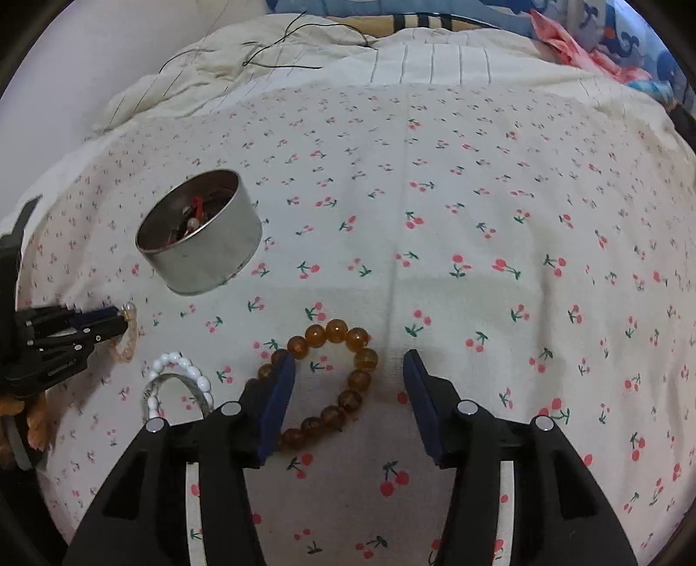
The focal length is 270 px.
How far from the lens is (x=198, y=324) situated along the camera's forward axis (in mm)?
160

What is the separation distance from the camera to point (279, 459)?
0.370 ft

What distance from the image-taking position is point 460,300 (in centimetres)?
13.5

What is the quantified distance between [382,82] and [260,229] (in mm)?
391

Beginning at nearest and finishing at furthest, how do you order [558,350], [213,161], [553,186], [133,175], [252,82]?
[558,350], [553,186], [213,161], [133,175], [252,82]

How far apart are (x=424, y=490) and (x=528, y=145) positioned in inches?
12.02

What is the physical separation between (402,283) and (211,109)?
61.1cm

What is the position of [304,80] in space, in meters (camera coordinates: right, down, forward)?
(-0.088, -0.408, 0.394)

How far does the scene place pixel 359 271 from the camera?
0.509 ft

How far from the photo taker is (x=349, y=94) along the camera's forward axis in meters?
0.324

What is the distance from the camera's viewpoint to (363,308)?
14.3 centimetres

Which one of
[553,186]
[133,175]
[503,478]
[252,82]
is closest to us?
[503,478]

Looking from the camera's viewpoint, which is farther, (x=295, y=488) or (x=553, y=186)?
(x=553, y=186)

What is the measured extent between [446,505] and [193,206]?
0.275m

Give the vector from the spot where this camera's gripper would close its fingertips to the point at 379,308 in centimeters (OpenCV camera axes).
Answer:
(1.5, -2.8, 1.2)

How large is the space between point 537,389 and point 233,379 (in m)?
0.166

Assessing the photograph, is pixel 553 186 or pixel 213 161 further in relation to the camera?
pixel 213 161

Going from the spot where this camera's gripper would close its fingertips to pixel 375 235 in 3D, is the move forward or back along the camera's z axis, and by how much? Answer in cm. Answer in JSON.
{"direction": "forward", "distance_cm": 3.7}

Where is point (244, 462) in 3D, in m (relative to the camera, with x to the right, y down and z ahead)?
(-0.031, 0.049, 0.062)

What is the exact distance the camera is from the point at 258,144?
0.924 feet

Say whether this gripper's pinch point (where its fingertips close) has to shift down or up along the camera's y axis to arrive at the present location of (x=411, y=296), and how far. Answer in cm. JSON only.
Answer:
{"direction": "up", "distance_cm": 3.4}

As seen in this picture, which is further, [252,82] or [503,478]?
[252,82]

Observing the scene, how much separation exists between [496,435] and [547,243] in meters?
0.131

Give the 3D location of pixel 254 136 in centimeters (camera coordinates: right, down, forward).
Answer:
(-12.5, -20.5, 29.4)

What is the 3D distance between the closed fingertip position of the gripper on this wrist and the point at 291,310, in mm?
50

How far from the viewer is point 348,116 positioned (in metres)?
0.282

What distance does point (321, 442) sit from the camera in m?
0.114
